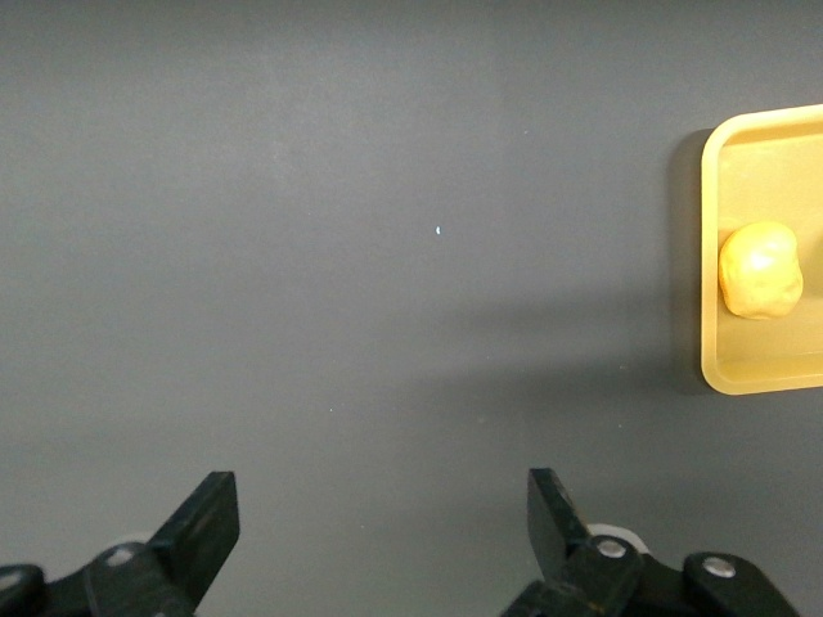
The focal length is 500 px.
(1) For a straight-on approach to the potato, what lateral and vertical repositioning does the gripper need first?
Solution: right: 32 centimeters / up: 8 centimeters
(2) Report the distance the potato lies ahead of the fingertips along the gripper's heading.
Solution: approximately 28 centimeters
